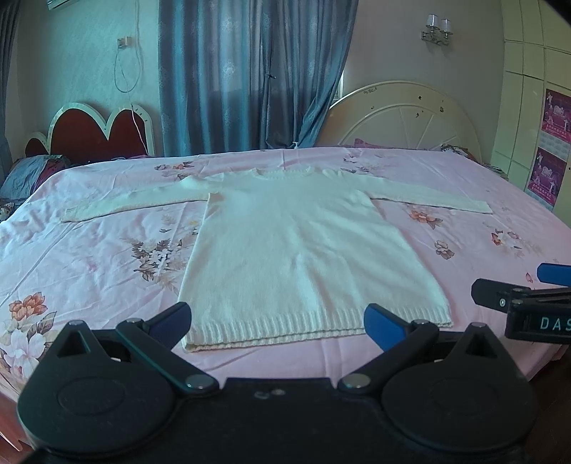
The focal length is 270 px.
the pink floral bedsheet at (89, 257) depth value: 15.1 in
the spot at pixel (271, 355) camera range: 10.8 in
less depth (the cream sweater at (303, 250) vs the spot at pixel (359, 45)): the cream sweater at (303, 250)
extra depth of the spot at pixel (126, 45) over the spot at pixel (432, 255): 35.7 in
